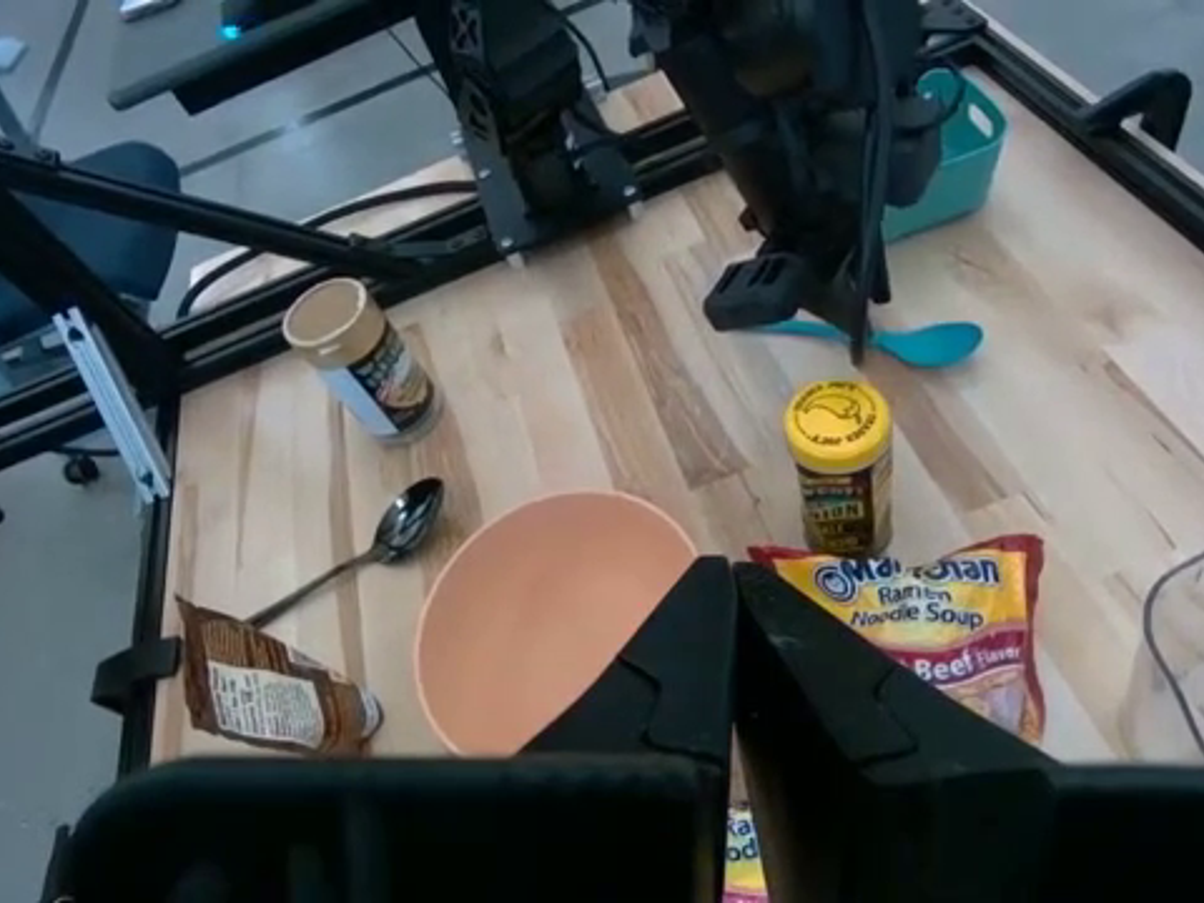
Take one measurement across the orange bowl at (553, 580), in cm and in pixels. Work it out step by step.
Real size ≈ 14.7 cm
Edge pixels: (433, 724), (627, 497)
Size in pixels = √((627 − 433)² + (724 − 497)²) = 299 px
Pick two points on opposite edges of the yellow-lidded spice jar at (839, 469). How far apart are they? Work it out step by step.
Real size ≈ 4.2 cm
Edge pixels: (798, 469), (889, 469)
Size in pixels = 889 − 798 = 91 px
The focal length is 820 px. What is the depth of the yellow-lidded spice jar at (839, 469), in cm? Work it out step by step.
Depth = focal length × real size / size in pixels = 820 × 4.2 / 91 = 37.8 cm
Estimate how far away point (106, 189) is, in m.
0.543
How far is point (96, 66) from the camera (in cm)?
306.8
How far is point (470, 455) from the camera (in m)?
0.566
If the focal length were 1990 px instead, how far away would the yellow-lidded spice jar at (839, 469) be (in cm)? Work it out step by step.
Depth = focal length × real size / size in pixels = 1990 × 4.2 / 91 = 91.8 cm
